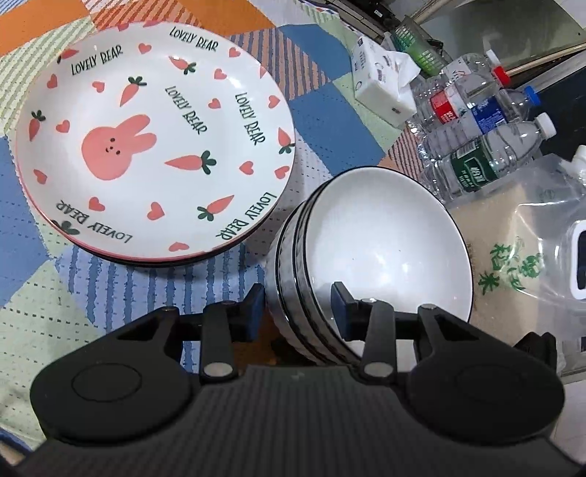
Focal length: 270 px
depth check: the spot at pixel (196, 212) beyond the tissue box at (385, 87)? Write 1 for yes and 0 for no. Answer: 0
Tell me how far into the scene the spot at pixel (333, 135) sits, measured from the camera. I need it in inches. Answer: roughly 11.8 in
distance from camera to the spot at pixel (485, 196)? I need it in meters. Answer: roughly 0.296 m
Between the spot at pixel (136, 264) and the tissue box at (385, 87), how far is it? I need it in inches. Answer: roughly 14.0 in
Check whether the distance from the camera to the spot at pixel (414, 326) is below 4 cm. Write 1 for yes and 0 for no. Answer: 0
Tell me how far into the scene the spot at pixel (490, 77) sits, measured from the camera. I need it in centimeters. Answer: roughly 29.4 cm
